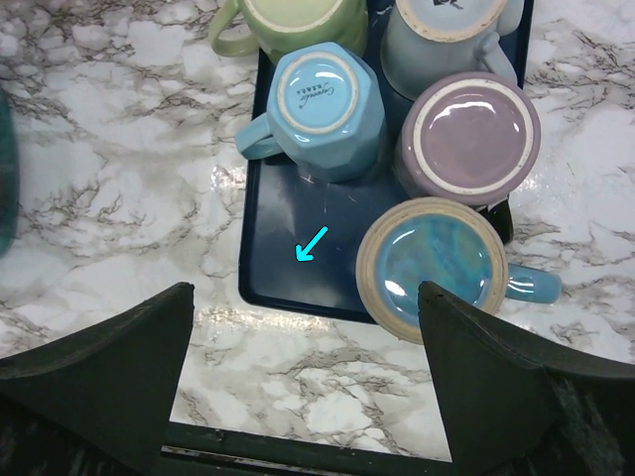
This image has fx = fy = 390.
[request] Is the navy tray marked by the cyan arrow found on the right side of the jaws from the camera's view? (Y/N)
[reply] N.
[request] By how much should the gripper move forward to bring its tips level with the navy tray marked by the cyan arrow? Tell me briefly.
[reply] Around 12.8 centimeters to go.
